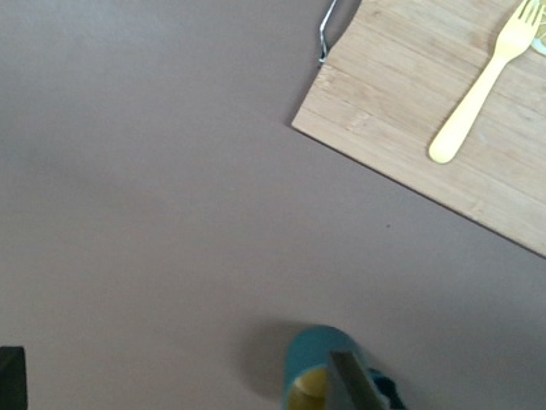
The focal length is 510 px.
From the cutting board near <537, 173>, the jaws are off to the left as seen in the photo.
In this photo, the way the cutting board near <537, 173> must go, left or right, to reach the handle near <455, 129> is left.
